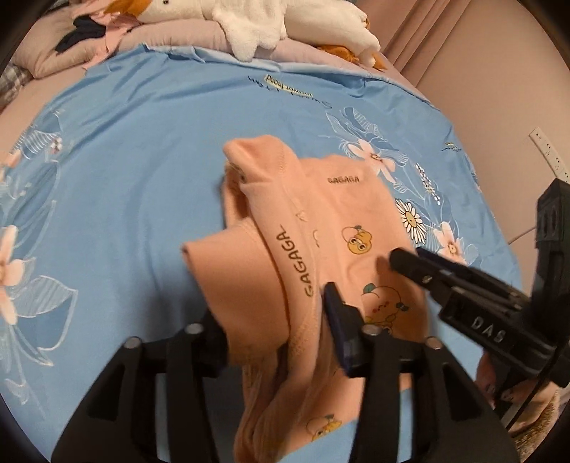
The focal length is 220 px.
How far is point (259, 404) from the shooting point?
3.44 inches

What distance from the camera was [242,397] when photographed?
113 millimetres

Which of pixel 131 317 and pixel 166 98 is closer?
pixel 131 317

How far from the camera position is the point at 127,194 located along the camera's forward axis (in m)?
0.155

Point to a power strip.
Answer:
(549, 153)

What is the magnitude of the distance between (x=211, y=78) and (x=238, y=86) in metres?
0.048

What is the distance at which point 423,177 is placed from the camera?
353 millimetres

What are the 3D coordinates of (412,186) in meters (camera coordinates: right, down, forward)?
(0.213, -0.078, 0.320)

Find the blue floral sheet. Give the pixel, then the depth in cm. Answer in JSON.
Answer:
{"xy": [135, 150], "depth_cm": 17.9}

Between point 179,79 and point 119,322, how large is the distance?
13.85 inches

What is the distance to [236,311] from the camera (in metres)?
0.087

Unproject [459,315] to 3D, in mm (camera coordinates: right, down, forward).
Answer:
(81, 38, 73)

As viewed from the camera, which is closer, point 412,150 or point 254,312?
point 254,312

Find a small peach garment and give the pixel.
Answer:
(321,228)

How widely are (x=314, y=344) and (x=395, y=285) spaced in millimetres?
95

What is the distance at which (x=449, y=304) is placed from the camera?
80mm

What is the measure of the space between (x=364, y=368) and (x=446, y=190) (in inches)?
18.92

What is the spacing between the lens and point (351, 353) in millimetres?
70

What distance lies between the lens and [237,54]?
0.345 m

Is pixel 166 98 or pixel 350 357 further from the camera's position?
pixel 166 98
